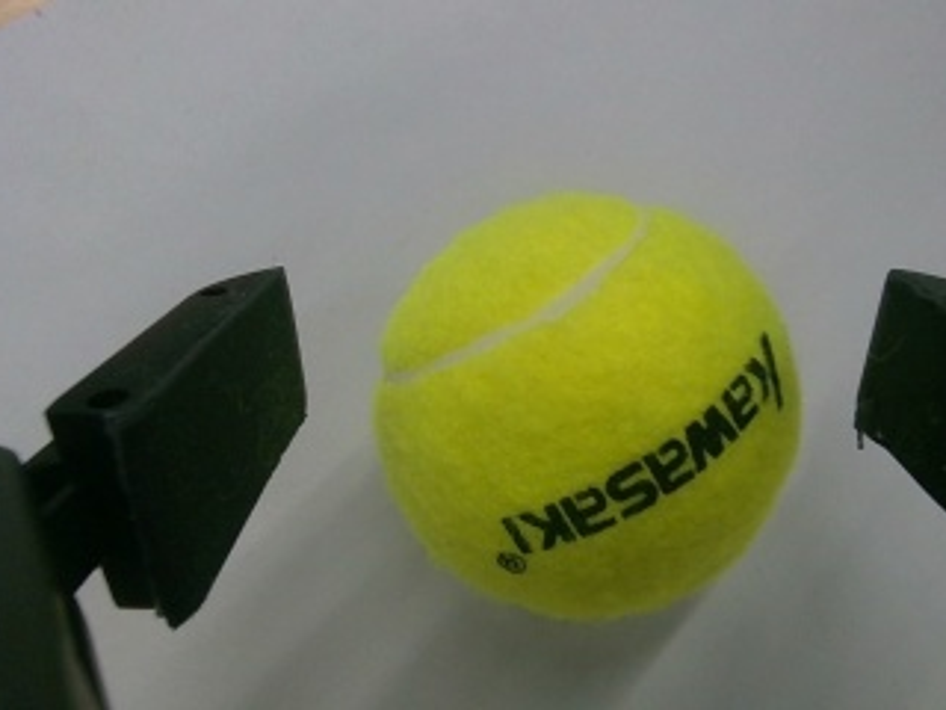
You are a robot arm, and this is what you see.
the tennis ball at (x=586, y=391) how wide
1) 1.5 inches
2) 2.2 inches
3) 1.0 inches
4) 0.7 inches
2
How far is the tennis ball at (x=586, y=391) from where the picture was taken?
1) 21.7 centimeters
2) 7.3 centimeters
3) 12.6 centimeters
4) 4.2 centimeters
2
